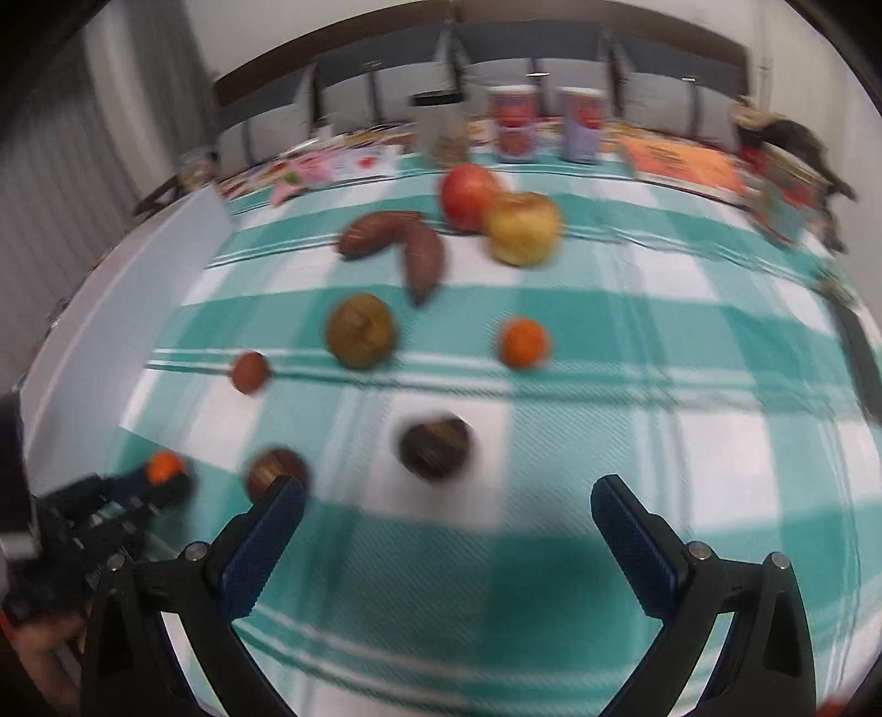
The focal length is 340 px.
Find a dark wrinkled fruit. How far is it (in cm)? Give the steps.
Location: (434, 447)
Endpoints: (396, 452), (472, 446)
Span in the image = √((472 − 396)² + (452 − 446)²) = 76 px
Actual span ≈ 3.6 cm
Depth = focal length × actual span ÷ span in the image = 340 × 3.6 ÷ 76 = 16.1 cm
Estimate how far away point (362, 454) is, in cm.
18.6
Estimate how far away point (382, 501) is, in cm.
16.8
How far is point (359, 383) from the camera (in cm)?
21.6
